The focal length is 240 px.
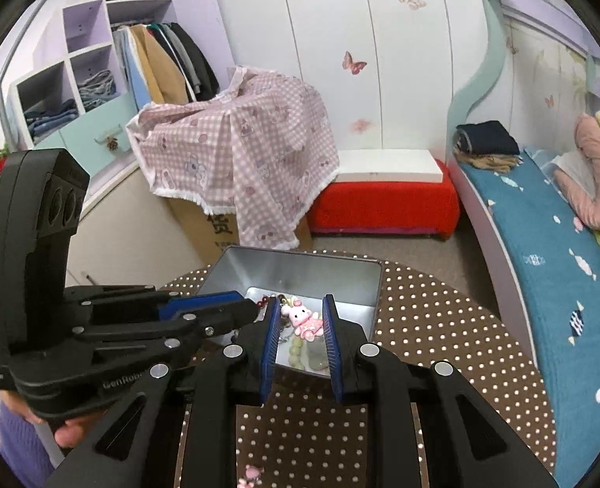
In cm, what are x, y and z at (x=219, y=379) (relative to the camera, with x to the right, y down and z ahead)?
(-2.5, 4.2, 6.3)

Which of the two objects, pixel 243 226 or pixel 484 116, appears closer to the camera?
pixel 243 226

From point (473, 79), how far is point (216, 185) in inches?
52.61

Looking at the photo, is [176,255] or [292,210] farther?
[176,255]

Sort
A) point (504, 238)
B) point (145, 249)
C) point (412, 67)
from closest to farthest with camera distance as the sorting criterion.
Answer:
point (504, 238)
point (145, 249)
point (412, 67)

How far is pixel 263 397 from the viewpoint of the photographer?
6.7 centimetres

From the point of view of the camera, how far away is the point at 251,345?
0.087 m

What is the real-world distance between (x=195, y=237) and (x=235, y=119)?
0.595 m

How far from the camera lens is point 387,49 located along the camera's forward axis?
0.861 m

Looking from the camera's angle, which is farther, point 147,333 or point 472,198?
point 472,198

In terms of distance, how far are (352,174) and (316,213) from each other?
272 millimetres

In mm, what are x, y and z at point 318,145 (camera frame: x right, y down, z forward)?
(87, -454, 1053)

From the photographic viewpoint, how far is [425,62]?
2.767 ft

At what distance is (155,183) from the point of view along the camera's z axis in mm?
754

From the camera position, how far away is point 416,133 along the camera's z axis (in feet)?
3.741

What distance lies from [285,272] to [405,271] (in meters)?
0.130

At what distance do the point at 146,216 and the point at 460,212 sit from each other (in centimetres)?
152.9

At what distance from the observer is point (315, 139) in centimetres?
102.6

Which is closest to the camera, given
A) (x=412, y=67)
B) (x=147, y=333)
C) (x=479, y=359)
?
(x=147, y=333)

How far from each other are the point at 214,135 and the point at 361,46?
0.917m

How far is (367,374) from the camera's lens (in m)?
0.070

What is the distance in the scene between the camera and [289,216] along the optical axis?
0.866 meters

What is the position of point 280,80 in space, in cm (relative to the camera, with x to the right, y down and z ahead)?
(-8.4, -72.8, 90.4)
